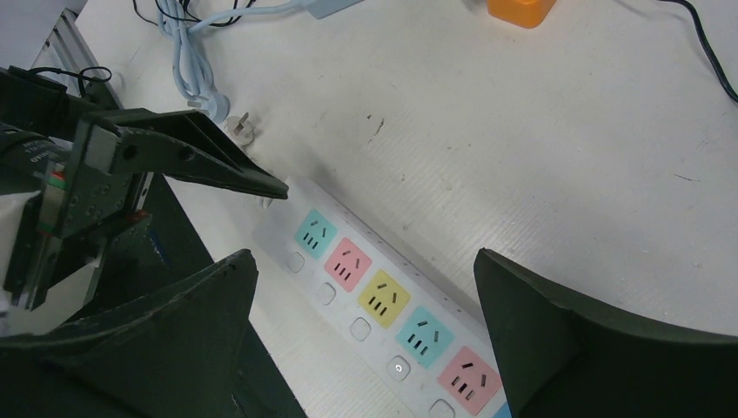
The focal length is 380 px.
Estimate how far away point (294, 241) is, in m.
0.34
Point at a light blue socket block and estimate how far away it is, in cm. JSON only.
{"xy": [424, 335], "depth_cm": 27.2}
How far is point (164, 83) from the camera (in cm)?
50.2
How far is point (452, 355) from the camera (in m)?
0.26
